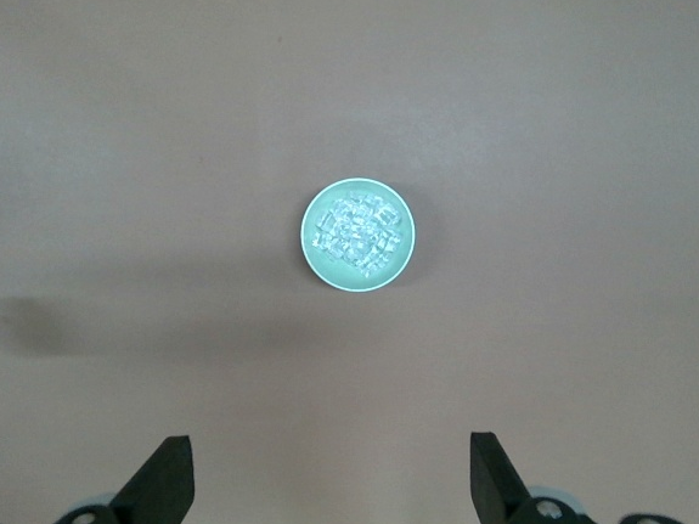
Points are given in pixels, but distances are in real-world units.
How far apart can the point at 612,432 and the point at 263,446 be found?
493 mm

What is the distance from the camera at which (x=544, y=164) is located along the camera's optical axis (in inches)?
23.26

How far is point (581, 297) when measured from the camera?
0.617 metres

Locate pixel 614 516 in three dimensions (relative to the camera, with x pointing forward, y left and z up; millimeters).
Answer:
(667, -390, -374)

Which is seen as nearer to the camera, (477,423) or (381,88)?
(381,88)

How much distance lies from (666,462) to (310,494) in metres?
0.515

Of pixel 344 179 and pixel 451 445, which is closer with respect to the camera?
pixel 344 179

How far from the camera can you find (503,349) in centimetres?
62.9

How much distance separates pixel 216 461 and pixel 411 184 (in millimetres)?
466

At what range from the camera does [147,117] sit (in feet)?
1.926

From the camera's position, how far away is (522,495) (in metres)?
0.111

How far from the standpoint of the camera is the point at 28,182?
600 mm

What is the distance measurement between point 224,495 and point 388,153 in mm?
526

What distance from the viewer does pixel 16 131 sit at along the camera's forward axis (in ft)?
1.938

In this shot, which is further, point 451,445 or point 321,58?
point 451,445

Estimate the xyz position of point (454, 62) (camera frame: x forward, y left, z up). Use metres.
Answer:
(0.573, -0.128, 0.244)

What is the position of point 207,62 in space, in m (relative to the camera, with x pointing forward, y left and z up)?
(0.577, 0.172, 0.242)

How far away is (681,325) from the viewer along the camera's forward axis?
0.622 metres

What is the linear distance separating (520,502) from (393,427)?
566mm

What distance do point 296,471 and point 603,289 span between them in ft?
1.609

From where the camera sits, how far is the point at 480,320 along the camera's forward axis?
62.3 cm
